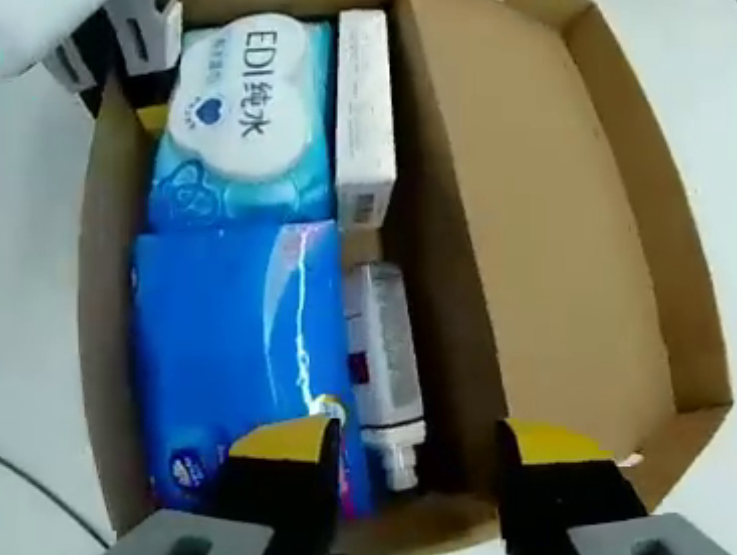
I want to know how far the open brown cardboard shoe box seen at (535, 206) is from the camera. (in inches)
7.3 in.

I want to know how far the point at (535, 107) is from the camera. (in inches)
8.3 in.

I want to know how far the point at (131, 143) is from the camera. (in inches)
7.5 in.

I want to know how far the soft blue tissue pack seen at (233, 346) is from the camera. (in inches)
6.6 in.

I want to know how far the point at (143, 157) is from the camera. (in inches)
8.1 in.

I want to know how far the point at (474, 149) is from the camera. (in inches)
6.9 in.

